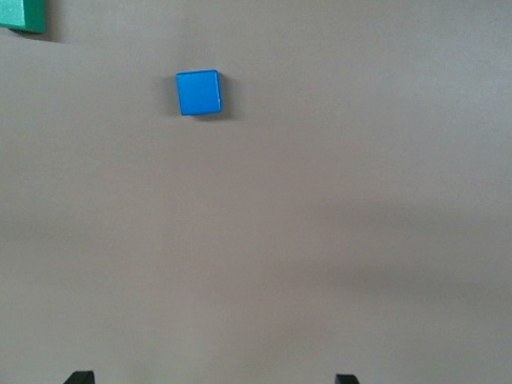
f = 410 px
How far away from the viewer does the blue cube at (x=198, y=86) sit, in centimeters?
48.4 cm
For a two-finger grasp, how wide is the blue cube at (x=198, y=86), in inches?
1.9 in
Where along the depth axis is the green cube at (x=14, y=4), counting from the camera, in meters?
0.457 m
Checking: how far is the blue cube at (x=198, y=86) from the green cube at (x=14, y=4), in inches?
8.8 in
